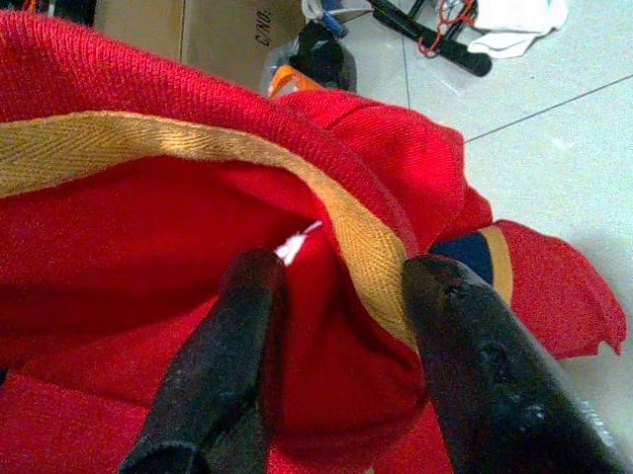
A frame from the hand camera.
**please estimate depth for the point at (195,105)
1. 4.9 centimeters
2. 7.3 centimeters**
2

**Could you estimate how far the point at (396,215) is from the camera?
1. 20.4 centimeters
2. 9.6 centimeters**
2

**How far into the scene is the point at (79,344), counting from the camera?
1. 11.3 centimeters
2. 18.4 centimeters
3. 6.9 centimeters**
1

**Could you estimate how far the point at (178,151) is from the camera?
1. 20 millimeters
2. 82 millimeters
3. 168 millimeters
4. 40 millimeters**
2

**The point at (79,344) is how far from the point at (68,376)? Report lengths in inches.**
0.4 inches.

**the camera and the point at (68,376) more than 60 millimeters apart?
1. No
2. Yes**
2

